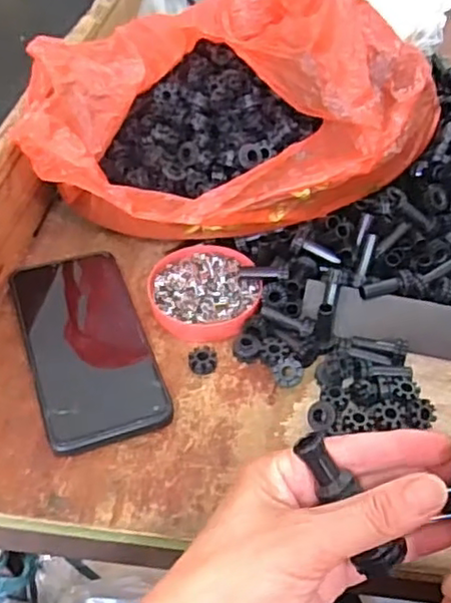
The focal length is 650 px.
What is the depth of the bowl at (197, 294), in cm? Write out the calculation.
Opposite edges: (147, 294), (259, 294)
Real size ~ 8.2 cm
Size in the image = 259 - 147 = 112 px
Distance from the camera = focal length * real size / size in the image = 650 * 8.2 / 112 = 47.6 cm
